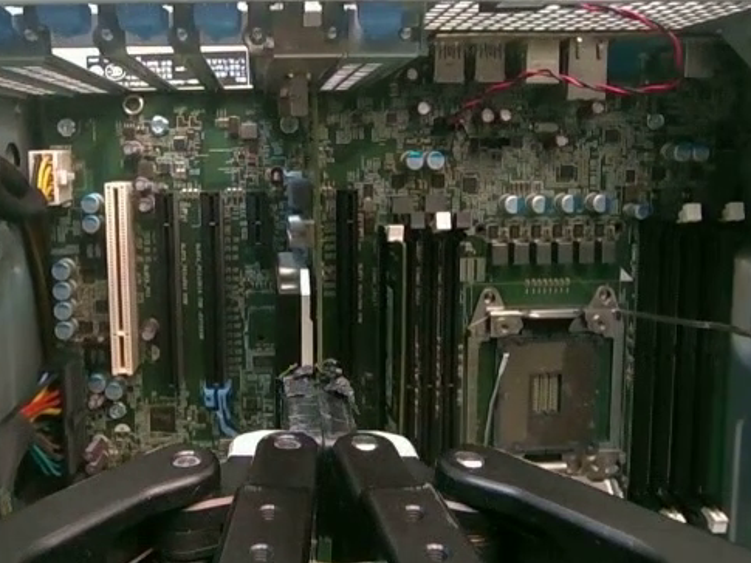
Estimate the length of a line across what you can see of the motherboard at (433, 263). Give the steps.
Actual size ≈ 27.9 cm
Edges: (51, 250), (647, 271)
Size in pixels = √((647 − 51)² + (271 − 250)²) = 596 px
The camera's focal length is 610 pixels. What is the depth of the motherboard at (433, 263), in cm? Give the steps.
Depth = focal length × actual size ÷ size in pixels = 610 × 27.9 ÷ 596 = 28.6 cm
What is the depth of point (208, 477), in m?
0.10
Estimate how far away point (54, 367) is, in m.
0.26
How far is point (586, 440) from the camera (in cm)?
29.3
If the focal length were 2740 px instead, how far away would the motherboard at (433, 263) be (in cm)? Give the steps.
Depth = focal length × actual size ÷ size in pixels = 2740 × 27.9 ÷ 596 = 128.3 cm
